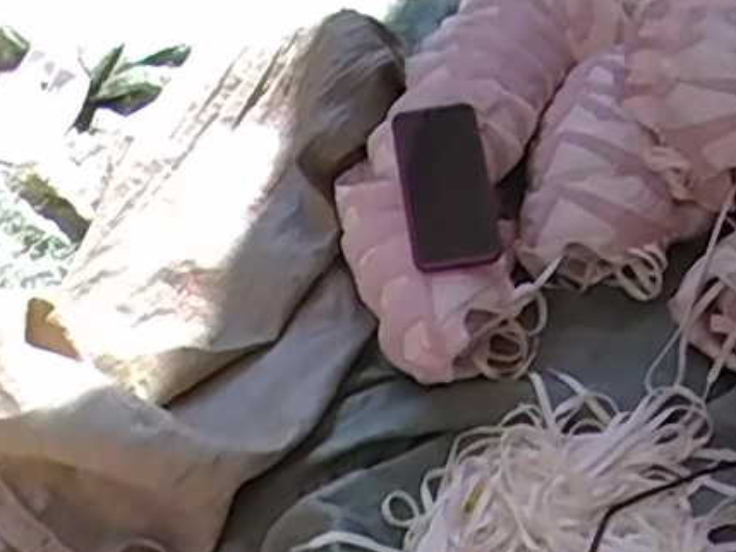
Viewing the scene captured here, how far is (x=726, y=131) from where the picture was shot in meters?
0.878

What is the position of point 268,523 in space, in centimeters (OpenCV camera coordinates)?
(-8.2, 20.5, 82.4)

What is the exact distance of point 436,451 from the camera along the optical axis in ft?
2.921

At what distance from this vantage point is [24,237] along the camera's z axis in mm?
1100

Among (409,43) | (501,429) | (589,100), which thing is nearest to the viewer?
(501,429)

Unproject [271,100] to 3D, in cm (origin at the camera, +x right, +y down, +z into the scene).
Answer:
(-10.6, -19.4, 110.2)

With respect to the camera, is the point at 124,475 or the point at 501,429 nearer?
the point at 124,475

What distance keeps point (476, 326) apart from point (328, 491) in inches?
7.97

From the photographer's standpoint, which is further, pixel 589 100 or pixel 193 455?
pixel 589 100

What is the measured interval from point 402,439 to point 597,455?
17.4 centimetres

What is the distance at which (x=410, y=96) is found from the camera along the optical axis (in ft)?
3.304

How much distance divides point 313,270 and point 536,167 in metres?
0.251

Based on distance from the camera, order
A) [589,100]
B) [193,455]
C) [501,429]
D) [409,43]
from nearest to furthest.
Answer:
1. [193,455]
2. [501,429]
3. [589,100]
4. [409,43]

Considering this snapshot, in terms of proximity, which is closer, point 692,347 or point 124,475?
point 124,475

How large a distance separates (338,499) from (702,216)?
464mm

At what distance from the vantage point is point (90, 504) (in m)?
0.833

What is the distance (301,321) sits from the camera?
981 millimetres

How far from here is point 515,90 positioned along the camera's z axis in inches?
39.58

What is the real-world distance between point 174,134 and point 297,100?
0.141 m

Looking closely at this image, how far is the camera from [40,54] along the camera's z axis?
1.216 metres

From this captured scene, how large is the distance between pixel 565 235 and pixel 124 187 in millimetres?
464

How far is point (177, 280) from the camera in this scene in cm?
100.9

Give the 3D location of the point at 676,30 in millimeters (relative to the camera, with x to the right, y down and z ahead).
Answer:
(315, -251, 994)
